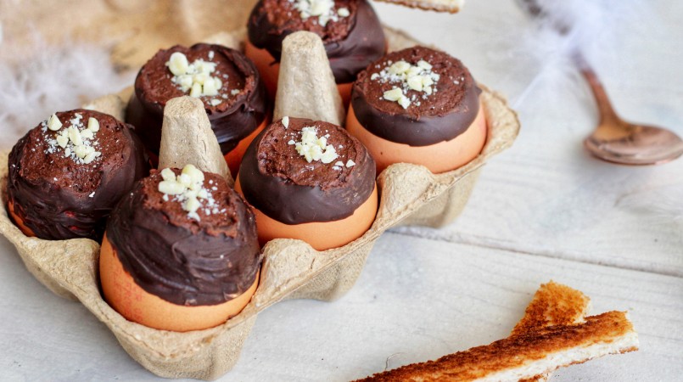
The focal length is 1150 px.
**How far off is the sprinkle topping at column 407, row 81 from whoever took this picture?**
37.9 centimetres

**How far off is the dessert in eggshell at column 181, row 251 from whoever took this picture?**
32.1 centimetres

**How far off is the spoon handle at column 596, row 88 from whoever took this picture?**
47.7 centimetres

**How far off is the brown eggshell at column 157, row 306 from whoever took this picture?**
32.8 centimetres

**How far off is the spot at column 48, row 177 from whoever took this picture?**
34.7 centimetres

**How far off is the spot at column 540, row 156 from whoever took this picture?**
45.3 centimetres

